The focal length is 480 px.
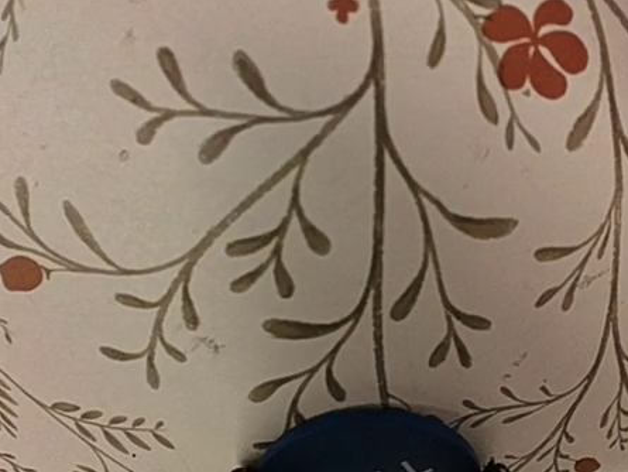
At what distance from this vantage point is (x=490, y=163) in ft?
0.219

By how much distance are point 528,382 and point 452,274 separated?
30 millimetres

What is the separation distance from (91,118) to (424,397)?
74 millimetres

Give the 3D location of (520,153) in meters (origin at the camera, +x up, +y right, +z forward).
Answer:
(0.012, 0.030, 0.066)

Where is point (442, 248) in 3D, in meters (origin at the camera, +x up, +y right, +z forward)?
(-0.002, 0.020, 0.072)

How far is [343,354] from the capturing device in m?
0.081

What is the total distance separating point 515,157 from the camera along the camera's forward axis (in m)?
0.066

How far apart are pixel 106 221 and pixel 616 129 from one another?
82 mm

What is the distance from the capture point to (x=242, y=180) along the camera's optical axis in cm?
7.0

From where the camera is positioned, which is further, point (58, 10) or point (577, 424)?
point (577, 424)

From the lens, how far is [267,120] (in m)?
0.066

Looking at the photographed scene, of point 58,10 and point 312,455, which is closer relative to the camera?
point 58,10

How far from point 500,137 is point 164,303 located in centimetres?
6.0

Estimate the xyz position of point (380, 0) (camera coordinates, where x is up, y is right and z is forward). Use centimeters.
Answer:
(3.2, 0.8, 5.9)

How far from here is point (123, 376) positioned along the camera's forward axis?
3.38 inches

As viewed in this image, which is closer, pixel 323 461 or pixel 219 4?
pixel 219 4

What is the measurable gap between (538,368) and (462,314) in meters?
0.021

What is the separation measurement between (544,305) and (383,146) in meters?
0.040

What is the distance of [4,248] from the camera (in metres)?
0.076

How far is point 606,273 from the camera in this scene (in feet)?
0.239

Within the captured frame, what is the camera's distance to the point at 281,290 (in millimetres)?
77
